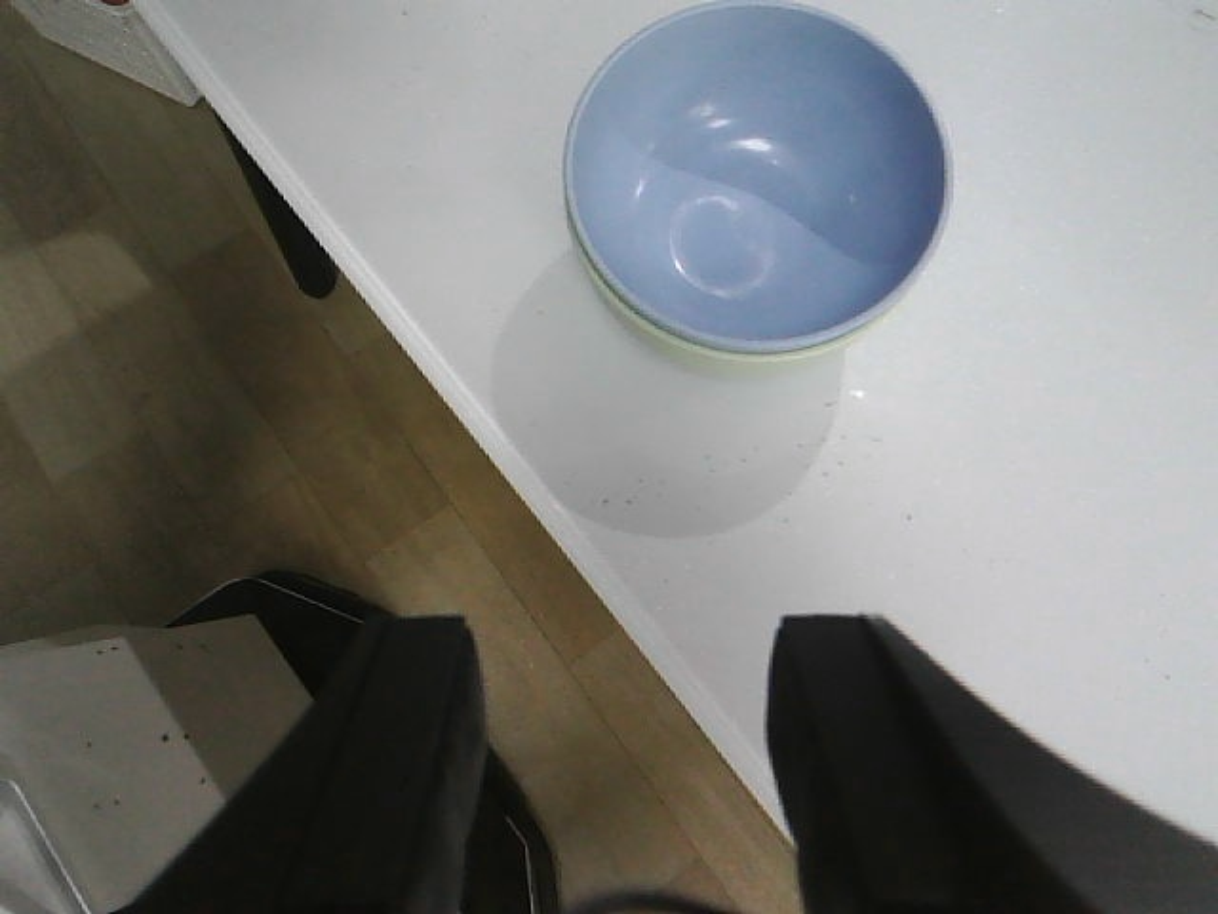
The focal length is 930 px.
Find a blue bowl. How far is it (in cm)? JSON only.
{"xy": [754, 166], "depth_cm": 38.7}
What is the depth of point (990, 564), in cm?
35.8
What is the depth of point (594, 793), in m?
1.06
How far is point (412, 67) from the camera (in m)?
0.43
